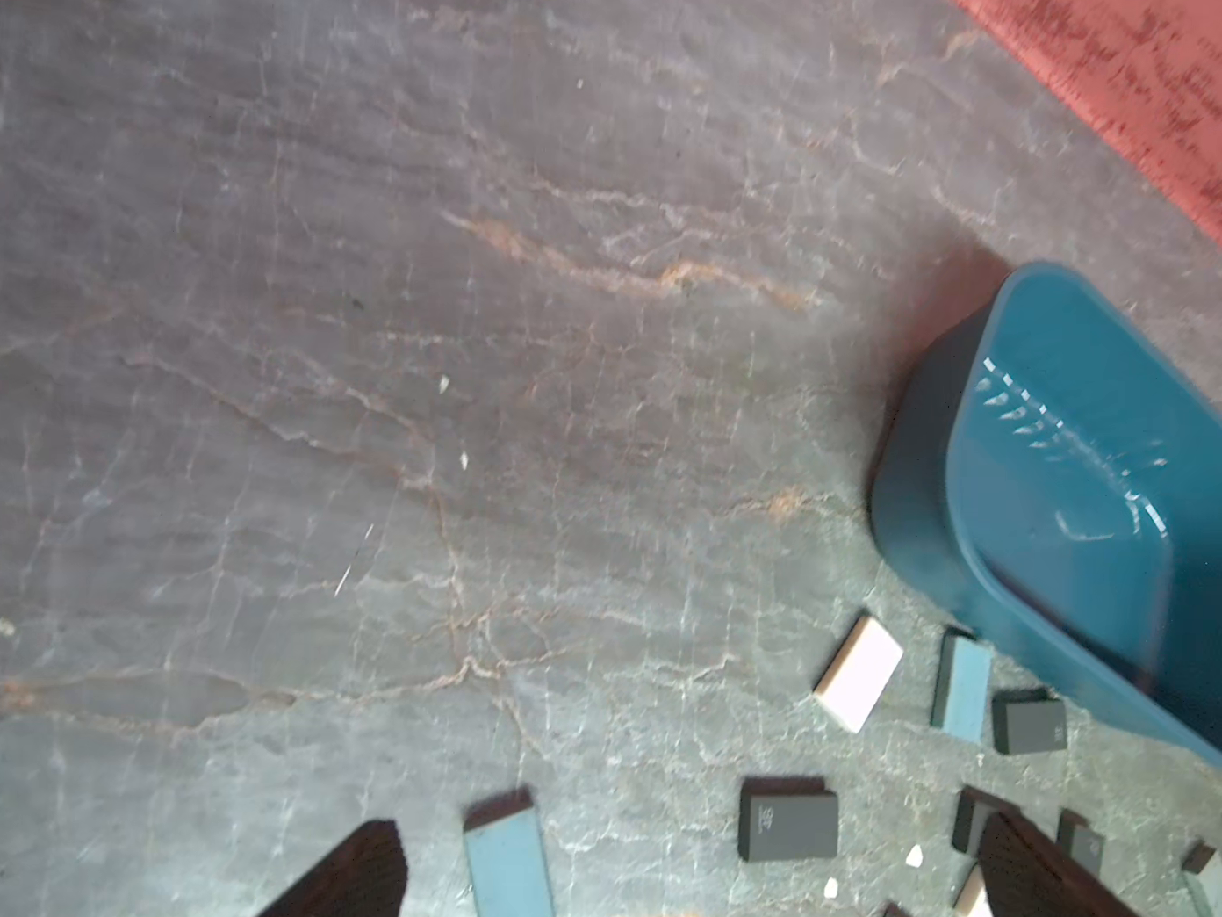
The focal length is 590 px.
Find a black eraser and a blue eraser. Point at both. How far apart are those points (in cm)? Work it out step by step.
Black eraser: pixel (788, 821), depth ≈ 25.0 cm
Blue eraser: pixel (507, 884), depth ≈ 20.7 cm
Gap across the image ≈ 10.5 cm
Depth gap = 25.0 - 20.7 = 4.3 cm
Total distance = √(gap across the image² + depth gap²) = √(10.5² + 4.3²) = 11.3 cm
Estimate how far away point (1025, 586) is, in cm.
33.1
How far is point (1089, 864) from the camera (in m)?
0.31
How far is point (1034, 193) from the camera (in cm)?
38.9
